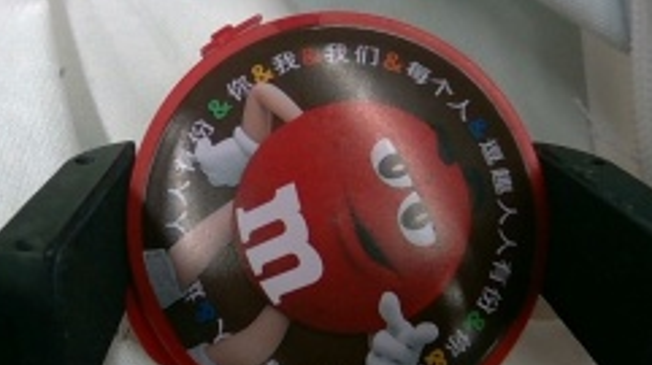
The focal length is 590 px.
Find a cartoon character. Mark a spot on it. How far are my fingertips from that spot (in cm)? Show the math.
Where the fingertips would meet: pixel (324, 177), depth ≈ 11.2 cm
Cartoon character: pixel (344, 220), depth ≈ 8.5 cm
Ahead = object depth - fingertip depth = 8.5 - 11.2 = -2.7 cm
Right of the fingertips ≈ 0.1 cm
Down from the fingertips ≈ 0.5 cm
Total distance = √(ahead² + right² + down²) = √((-2.7)² + 0.1² + 0.5²) = 2.7 cm
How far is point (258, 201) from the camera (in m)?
0.09
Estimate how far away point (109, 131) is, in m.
0.16
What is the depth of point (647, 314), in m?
0.06
